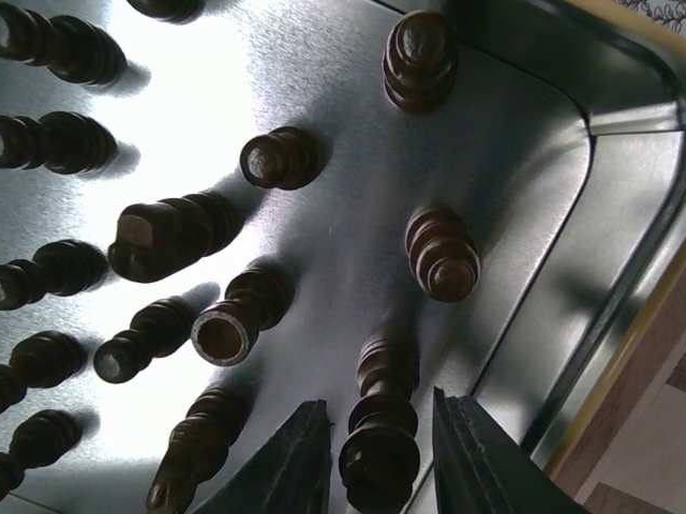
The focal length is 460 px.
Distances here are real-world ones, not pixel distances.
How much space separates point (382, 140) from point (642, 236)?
6.5cm

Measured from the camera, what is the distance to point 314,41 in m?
0.117

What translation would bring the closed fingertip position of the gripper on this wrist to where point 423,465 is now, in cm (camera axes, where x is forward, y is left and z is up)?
(4.2, -1.5, -2.8)

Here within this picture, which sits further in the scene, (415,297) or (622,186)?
(415,297)

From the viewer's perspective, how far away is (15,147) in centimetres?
10.5

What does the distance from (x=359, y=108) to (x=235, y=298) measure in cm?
5.8

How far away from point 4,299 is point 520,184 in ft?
0.421

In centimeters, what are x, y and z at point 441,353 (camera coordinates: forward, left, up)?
(13.0, -2.8, -2.8)

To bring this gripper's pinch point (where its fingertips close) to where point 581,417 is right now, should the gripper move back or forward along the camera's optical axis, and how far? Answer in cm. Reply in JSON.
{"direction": "back", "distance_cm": 2.0}

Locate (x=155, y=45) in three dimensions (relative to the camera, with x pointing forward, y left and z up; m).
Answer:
(0.122, 0.048, 0.054)

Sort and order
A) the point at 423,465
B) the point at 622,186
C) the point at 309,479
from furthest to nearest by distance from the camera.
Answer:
the point at 423,465 > the point at 622,186 > the point at 309,479

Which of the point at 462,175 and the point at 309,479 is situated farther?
the point at 462,175

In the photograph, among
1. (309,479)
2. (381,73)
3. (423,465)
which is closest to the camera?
(309,479)

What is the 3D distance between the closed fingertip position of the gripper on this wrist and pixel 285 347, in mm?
50

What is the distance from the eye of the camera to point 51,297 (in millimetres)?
141

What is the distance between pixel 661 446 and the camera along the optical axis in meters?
0.107

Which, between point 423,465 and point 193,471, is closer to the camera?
point 193,471

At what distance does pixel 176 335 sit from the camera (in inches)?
5.18

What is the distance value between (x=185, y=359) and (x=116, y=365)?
1.13 inches

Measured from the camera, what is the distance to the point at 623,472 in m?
0.110

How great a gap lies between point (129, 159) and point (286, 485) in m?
0.101

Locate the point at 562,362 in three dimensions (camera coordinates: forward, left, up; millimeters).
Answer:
(88, -44, -21)

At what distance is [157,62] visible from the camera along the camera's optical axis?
123 millimetres

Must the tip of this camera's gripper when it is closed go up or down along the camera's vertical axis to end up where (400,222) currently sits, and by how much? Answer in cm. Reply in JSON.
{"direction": "up", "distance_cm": 4.4}

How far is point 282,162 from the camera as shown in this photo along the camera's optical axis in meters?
0.099

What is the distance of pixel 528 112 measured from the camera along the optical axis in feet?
0.372

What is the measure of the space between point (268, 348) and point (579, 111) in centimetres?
10.6
